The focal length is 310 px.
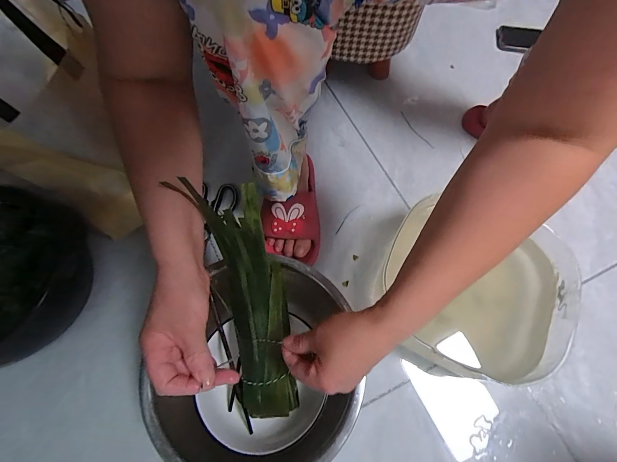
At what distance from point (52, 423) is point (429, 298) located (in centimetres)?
56.2

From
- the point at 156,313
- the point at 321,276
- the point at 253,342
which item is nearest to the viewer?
the point at 156,313

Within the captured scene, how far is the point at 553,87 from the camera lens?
0.665 ft

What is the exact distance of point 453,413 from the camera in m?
0.471

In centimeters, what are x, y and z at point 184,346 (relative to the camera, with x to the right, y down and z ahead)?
(-11.6, 10.9, 29.2)

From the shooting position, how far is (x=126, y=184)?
0.527 m

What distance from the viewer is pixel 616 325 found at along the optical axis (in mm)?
509

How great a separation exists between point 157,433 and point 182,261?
0.216 metres

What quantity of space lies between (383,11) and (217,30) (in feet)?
1.415

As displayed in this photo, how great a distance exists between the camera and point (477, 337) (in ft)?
1.631

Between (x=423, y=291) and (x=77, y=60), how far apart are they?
486 millimetres

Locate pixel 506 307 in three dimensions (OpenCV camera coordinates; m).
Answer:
(0.317, 0.122, 0.497)

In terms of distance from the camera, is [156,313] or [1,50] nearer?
[156,313]

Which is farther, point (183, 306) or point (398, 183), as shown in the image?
point (398, 183)

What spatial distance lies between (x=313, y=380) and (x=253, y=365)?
0.134 metres

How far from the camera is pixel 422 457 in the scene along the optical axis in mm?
449

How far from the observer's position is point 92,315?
526mm

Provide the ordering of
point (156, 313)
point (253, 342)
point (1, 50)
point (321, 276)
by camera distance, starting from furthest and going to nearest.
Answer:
1. point (1, 50)
2. point (321, 276)
3. point (253, 342)
4. point (156, 313)

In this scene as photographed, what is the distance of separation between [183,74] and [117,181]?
0.918 feet

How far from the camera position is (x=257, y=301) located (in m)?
0.388

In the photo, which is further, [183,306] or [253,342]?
[253,342]

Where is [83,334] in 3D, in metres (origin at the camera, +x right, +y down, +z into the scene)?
(-0.371, 0.171, 0.513)

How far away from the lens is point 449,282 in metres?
0.260
